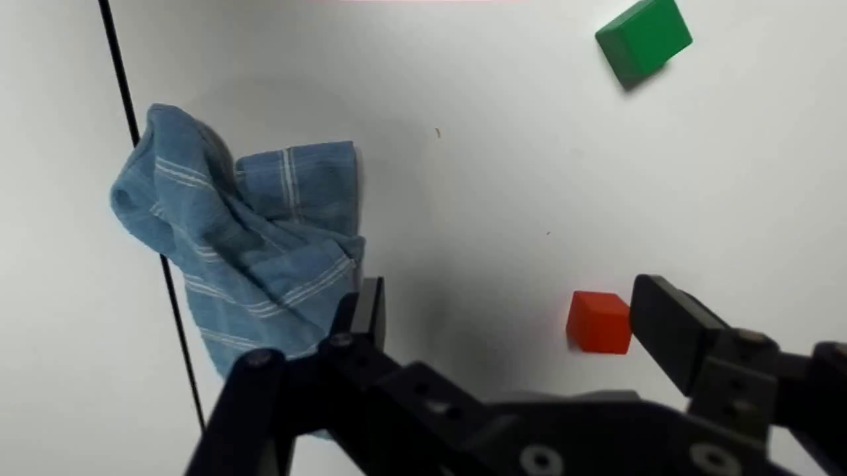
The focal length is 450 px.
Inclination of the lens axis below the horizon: 73°
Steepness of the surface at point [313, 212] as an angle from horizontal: 15°
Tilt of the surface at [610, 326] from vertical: 87°
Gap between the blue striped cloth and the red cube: 23.3 cm
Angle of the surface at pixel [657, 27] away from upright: 89°
